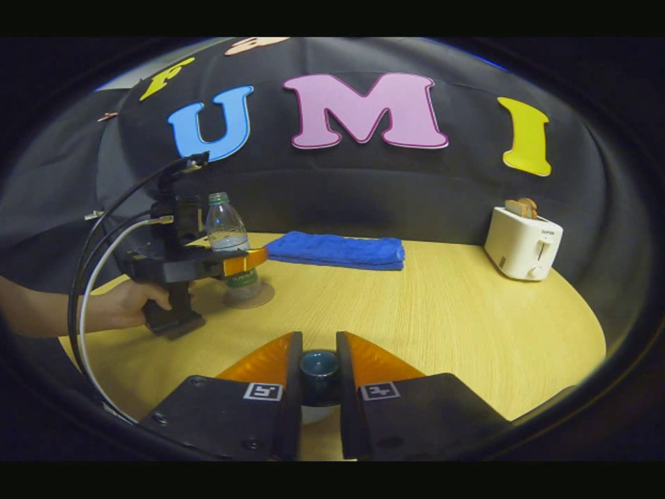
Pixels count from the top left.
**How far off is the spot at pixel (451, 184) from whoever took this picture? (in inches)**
The distance between the lens and the spot at pixel (451, 184) is 20.0 in.

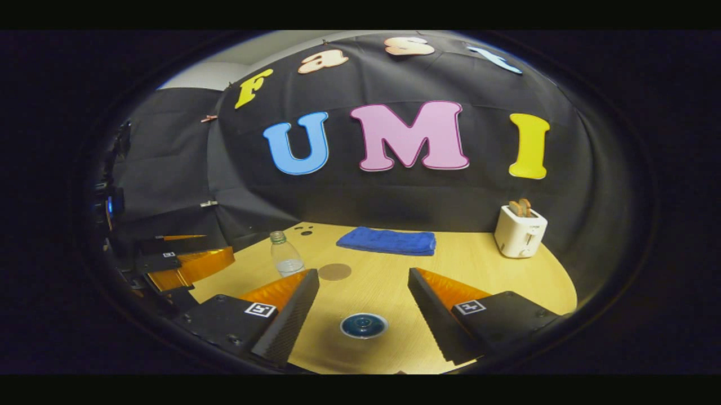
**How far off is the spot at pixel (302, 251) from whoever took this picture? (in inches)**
The distance between the lens and the spot at pixel (302, 251) is 25.6 in.

